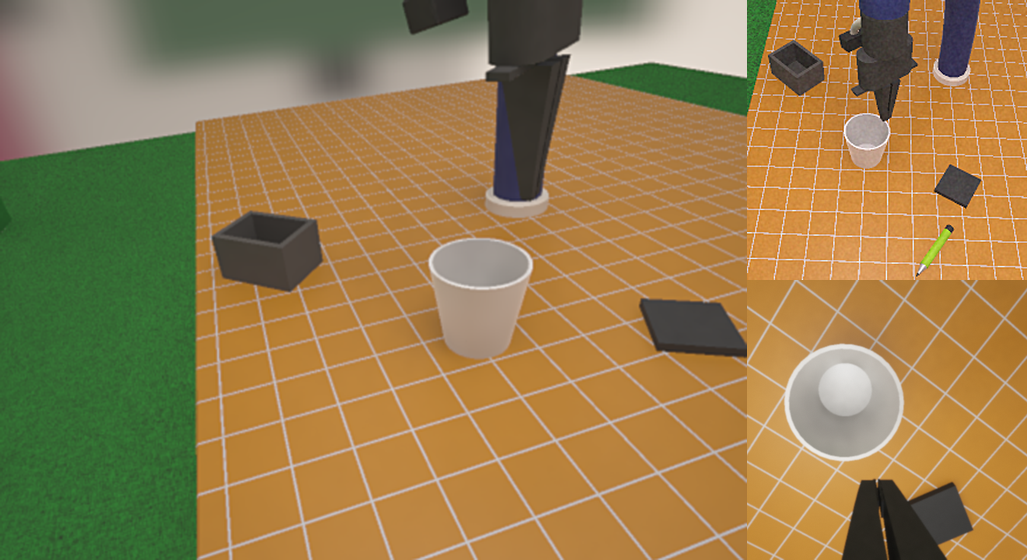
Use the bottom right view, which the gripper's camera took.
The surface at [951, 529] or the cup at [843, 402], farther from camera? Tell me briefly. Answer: It would be the surface at [951, 529].
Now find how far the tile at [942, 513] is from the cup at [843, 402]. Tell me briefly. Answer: Around 186mm, point to point.
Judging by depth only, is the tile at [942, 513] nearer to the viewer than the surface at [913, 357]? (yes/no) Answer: No.
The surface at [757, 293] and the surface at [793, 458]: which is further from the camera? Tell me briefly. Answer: Probably the surface at [793, 458].
